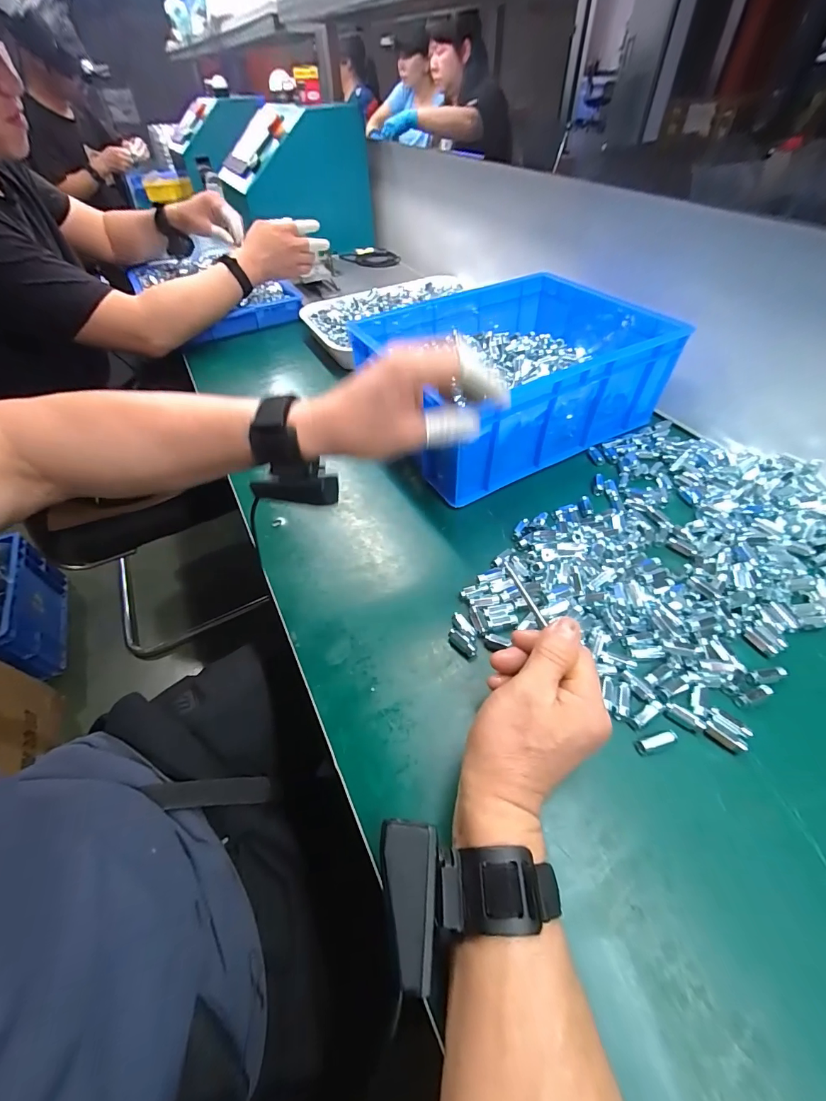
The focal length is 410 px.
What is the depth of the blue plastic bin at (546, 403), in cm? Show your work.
Endpoints: (421, 455), (692, 332)
Physical size ≈ 39.9 cm
Size in pixels = √((692 - 421)² + (455 - 332)²) = 298 px
Distance from the camera = focal length × physical size / size in pixels = 410 × 39.9 / 298 = 54.9 cm
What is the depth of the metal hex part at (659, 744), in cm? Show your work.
Endpoints: (636, 749), (676, 734)
Physical size ≈ 3.1 cm
Size in pixels = √((676 - 636)² + (749 - 734)²) = 43 px
Distance from the camera = focal length × physical size / size in pixels = 410 × 3.1 / 43 = 29.6 cm
